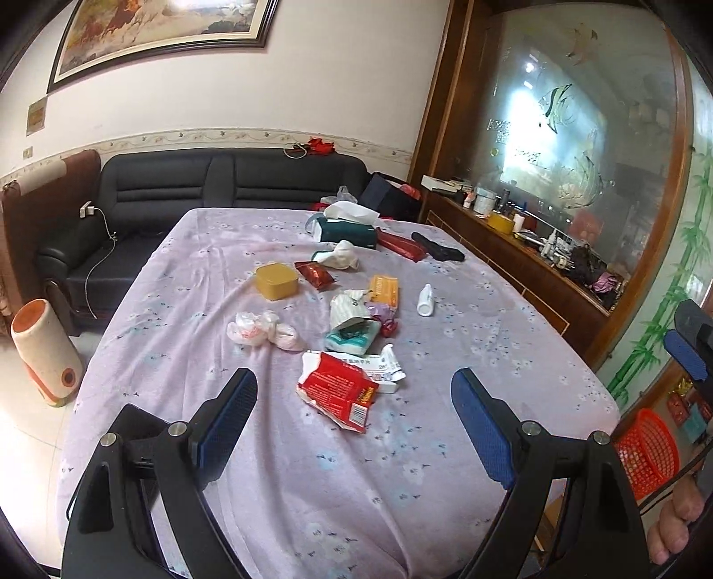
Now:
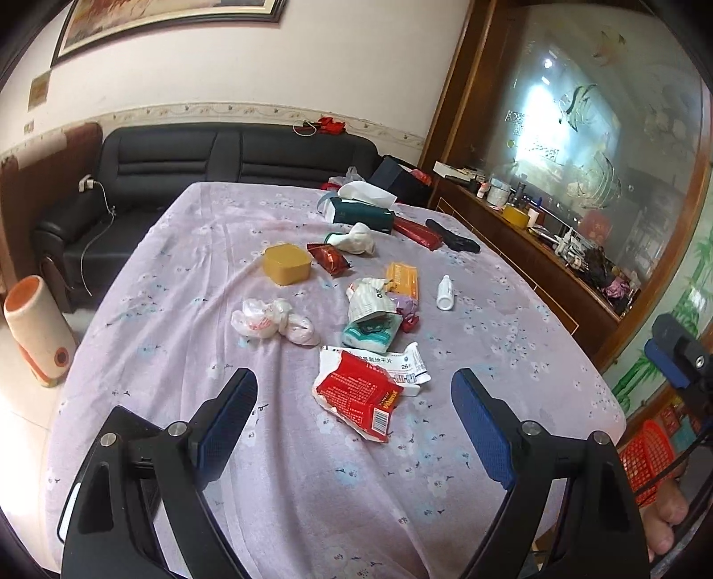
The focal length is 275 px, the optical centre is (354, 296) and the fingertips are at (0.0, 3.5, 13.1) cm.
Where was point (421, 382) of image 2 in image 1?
[396, 380]
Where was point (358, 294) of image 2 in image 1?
[337, 303]
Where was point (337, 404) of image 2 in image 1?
[318, 399]
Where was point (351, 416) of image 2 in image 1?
[330, 409]
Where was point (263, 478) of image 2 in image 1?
[251, 461]
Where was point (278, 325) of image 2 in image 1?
[267, 333]
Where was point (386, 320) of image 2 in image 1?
[365, 326]
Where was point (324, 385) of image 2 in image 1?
[306, 383]
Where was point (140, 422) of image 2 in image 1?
[147, 417]
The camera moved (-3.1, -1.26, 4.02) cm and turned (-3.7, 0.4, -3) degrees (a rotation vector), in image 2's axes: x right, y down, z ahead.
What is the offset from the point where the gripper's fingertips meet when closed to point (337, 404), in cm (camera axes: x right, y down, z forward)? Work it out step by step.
Match in image 1: (318, 399)
Lens distortion: small
Without the rotation = (318, 399) rotated by (3.7, -0.4, 3) degrees = (312, 377)
Disparity in y = 377 - 404 = -27 px
Pixels from centre = 377 - 296 = 81 px
Depth = (focal length * move down - pixels from centre * move ahead) / disparity = (275 * (-1.26) - 81 * 4.02) / (-27) = (-346.5 - 325.62) / (-27) = -672.12 / (-27) = 24.9 cm
Right of the camera ~ -1.7 cm
Down from the camera ~ 10.3 cm
Offset = (right, down, depth) - fingertips = (-1.7, 10.3, 24.9) - (0.0, 3.5, 13.1) = (-1.7, 6.8, 11.8) cm
Between the fingers? no
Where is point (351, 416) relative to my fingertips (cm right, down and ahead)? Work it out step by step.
Match in image 1: (330, 409)
Lens distortion: small
Without the rotation = (330, 409) rotated by (3.7, -0.4, 3) degrees = (323, 387)
Disparity in y = 387 - 416 = -29 px
Pixels from centre = 387 - 296 = 91 px
Depth = (focal length * move down - pixels from centre * move ahead) / disparity = (275 * (-1.26) - 91 * 4.02) / (-29) = (-346.5 - 365.82) / (-29) = -712.32 / (-29) = 24.6 cm
Right of the camera ~ -0.3 cm
Down from the camera ~ 11.5 cm
Offset = (right, down, depth) - fingertips = (-0.3, 11.5, 24.6) - (0.0, 3.5, 13.1) = (-0.3, 8.0, 11.5) cm
Between the fingers? no
